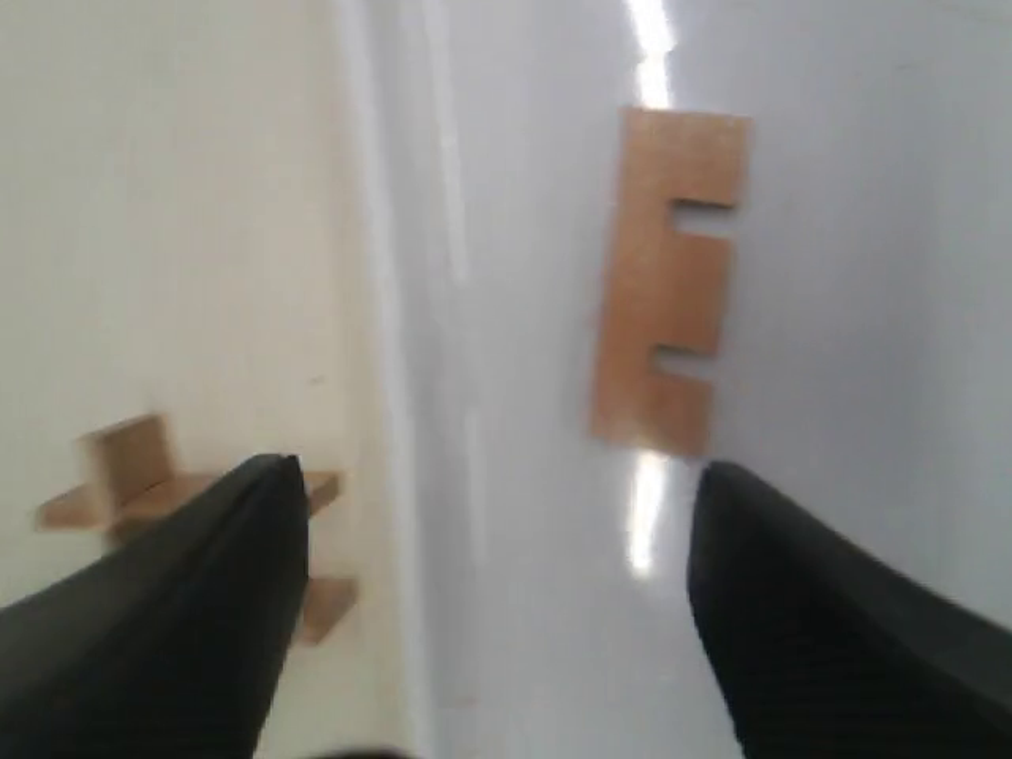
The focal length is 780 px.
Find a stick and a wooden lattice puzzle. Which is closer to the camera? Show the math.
Stick: at (668, 280), depth ≈ 17.1 cm
Wooden lattice puzzle: at (139, 476), depth ≈ 21.1 cm
Comparison: 17.1 < 21.1
Answer: stick
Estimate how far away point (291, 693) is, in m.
0.225
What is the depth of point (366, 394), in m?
0.200
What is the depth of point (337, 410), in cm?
20.4
